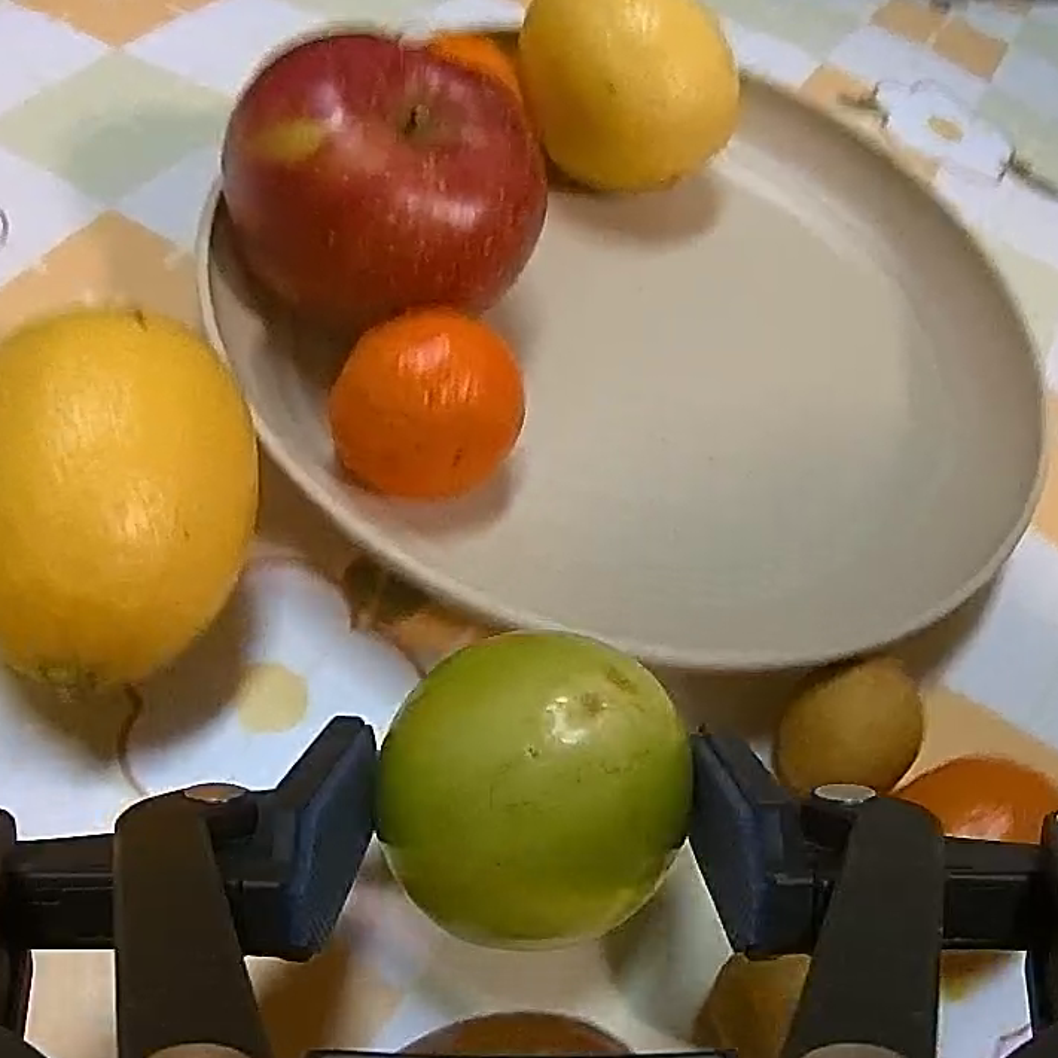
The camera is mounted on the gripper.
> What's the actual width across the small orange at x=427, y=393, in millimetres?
36
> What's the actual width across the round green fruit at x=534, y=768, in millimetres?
37
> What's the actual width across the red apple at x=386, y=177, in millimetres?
63
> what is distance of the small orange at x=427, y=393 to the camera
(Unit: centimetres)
19.8
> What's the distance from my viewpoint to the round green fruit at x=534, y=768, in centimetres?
12.3
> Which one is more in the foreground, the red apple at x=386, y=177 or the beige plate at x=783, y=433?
red apple
